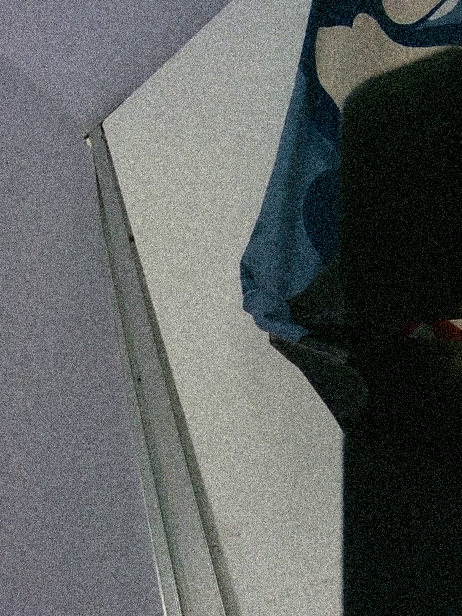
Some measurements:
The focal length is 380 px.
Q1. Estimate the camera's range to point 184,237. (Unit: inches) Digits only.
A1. 12.4

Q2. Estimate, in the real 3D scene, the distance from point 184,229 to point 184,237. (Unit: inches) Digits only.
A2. 0.3

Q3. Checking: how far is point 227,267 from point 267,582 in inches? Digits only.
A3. 7.6

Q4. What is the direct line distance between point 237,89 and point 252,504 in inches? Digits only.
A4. 13.9

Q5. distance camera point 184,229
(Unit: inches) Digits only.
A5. 12.6

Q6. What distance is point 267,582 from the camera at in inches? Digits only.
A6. 7.3

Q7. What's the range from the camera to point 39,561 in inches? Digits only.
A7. 6.5

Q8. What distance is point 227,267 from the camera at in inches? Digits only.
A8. 10.9

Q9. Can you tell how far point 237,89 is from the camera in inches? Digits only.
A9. 14.0

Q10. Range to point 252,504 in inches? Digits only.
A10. 8.0

